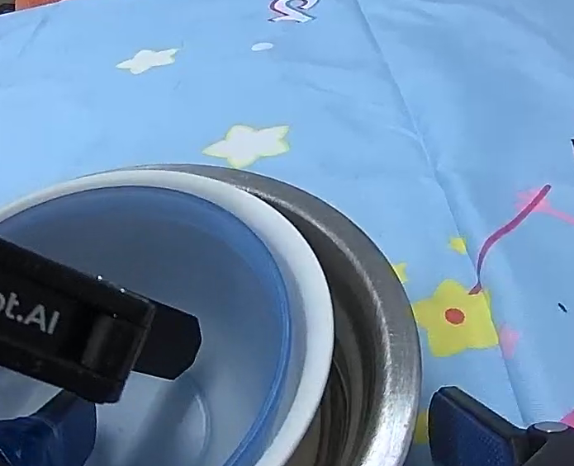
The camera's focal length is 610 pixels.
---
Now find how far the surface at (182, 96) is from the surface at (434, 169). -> The surface at (182, 96) lies at a distance from the surface at (434, 169) of about 14.9 cm.
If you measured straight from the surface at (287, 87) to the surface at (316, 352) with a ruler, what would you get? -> The segment joining the surface at (287, 87) and the surface at (316, 352) has a length of 23.6 cm.
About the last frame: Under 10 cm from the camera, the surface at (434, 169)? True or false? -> False.
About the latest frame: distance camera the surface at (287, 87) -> From where the picture was taken, the surface at (287, 87) is about 32.0 cm away.
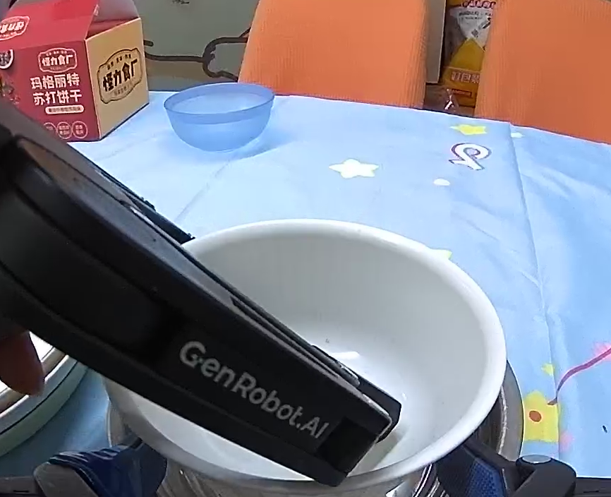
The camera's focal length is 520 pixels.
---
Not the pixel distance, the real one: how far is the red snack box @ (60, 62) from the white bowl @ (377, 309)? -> Going straight from the red snack box @ (60, 62) to the white bowl @ (377, 309) covers 45.3 cm.
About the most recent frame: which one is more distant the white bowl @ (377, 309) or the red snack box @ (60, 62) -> Seen from the camera, of the white bowl @ (377, 309) and the red snack box @ (60, 62) the further one is the red snack box.
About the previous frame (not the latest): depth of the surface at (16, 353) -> The distance from the camera to the surface at (16, 353) is 10.2 cm.
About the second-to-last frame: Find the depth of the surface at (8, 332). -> Relative to the camera, the surface at (8, 332) sits at a depth of 10.1 cm.
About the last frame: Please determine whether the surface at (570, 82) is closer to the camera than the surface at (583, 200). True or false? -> False.
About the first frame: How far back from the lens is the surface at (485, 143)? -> The estimated depth of the surface at (485, 143) from the camera is 26.1 cm.
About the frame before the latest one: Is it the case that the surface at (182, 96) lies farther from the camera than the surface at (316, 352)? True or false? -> True.
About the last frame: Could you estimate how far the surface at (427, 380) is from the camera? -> The depth of the surface at (427, 380) is 14.7 cm.
